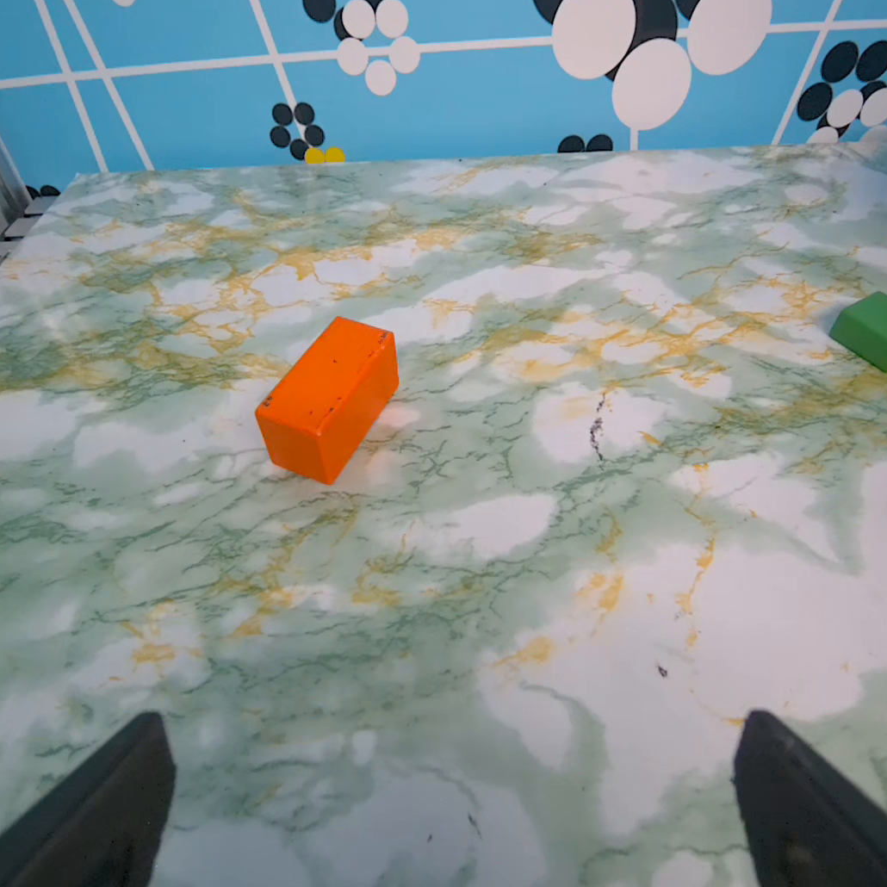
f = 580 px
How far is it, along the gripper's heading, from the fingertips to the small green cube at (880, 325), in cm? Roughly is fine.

19

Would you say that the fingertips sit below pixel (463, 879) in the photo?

No.

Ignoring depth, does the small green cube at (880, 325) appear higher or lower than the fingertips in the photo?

Higher.

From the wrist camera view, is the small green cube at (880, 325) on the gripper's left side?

No.

